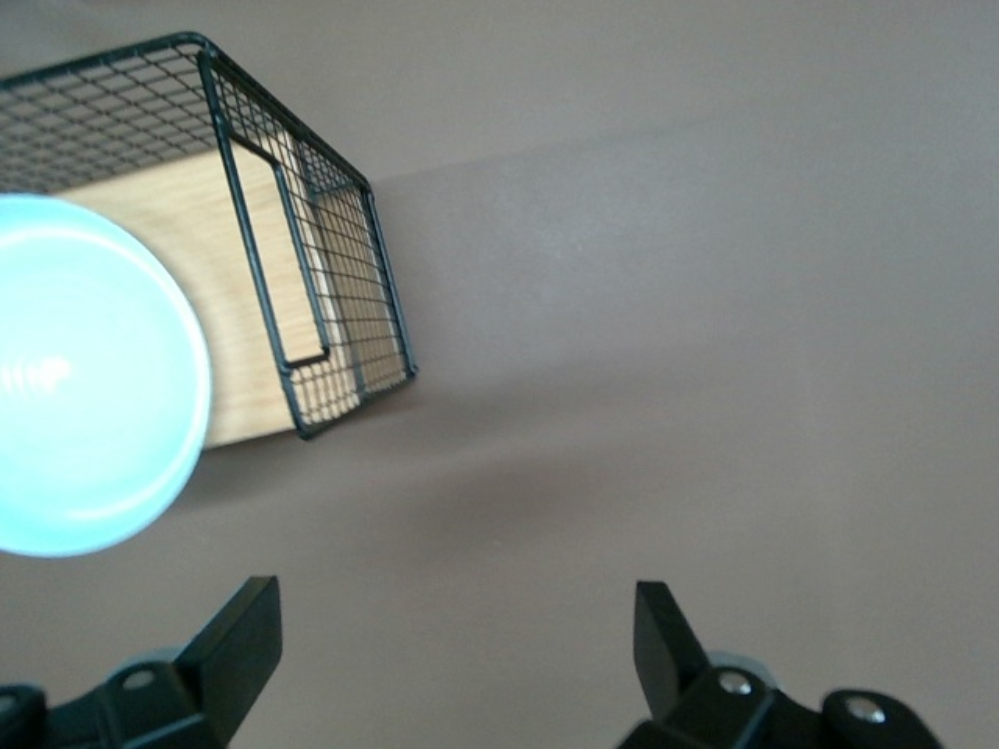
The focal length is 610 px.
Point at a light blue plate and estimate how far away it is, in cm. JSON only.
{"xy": [105, 375], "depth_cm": 32.3}
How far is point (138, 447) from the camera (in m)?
0.32
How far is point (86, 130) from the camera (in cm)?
47.4
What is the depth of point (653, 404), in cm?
47.9
